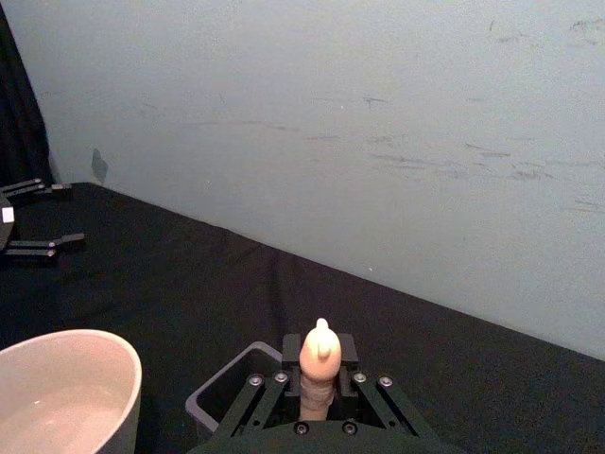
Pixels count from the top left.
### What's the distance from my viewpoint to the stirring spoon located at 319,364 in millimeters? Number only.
136

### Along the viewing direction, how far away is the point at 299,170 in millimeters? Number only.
485

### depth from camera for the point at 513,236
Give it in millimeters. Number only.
362

